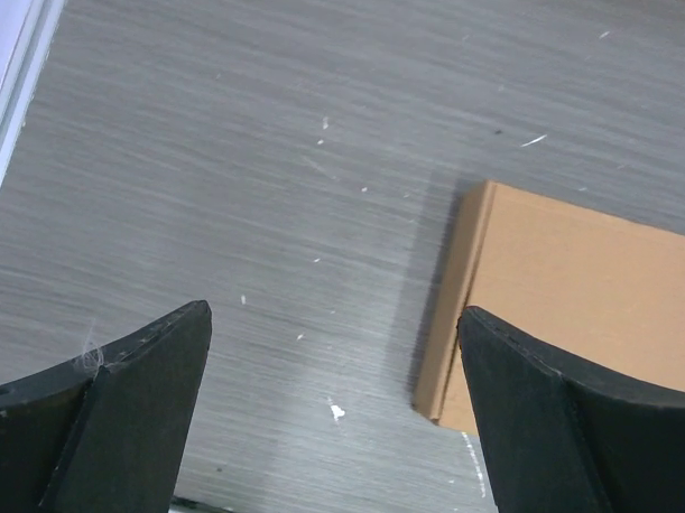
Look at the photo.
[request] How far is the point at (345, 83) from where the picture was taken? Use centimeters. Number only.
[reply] 38.3
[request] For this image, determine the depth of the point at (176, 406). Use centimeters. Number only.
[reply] 11.8
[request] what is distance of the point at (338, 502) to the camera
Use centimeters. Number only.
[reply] 35.9
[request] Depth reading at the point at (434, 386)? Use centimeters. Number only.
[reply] 32.1
